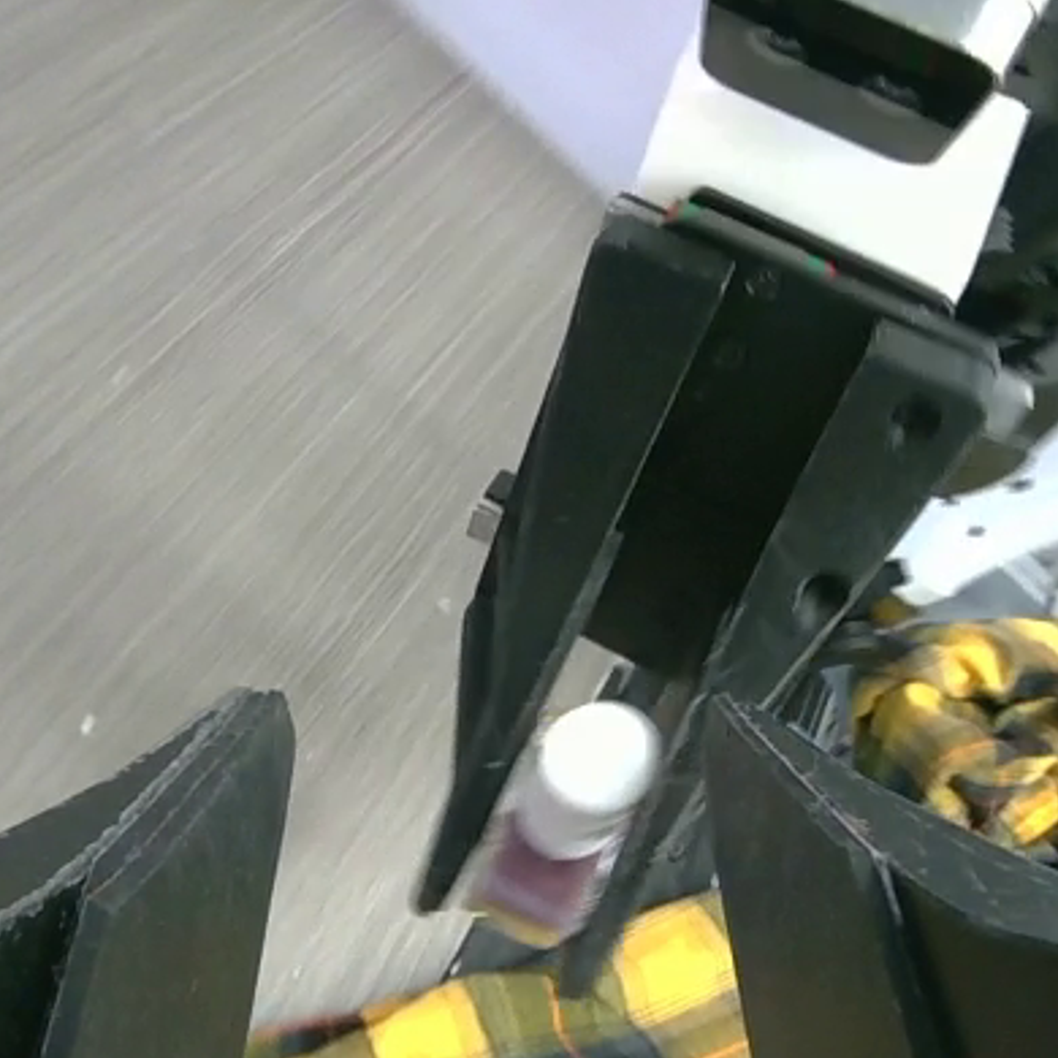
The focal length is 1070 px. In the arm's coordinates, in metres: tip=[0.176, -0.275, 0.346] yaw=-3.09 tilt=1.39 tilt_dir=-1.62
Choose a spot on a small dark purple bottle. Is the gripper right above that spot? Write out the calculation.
Small dark purple bottle: pixel (590, 771)
Going straight down, the gripper lands at: (96, 984)
Offset right in the picture ≈ 0.013 m
Offset up in the picture ≈ -0.008 m (measured parallel to the ground, though from here the point appears above the landing spot)
Picture right, in the arm's axes = (cos(yaw), sin(yaw)) = (cos(-3.09), sin(-3.09)) = (-0.999, -0.052)
Picture up, in the arm's axes = (-sin(yaw), cos(yaw)) = (0.052, -0.999)
Move = offset right × picture right + offset up × picture up = 0.013 × (-0.999, -0.052) + (-0.008) × (0.052, -0.999) = (-0.013, 0.007) m
New position = tip + move = (0.176, -0.275) + (-0.013, 0.007) = (0.163, -0.268) m
Length of the move = √((-0.013)² + 0.007²) = 0.015 m
Lined up (within 0.02 m)? 0.015 < 0.02, so yes
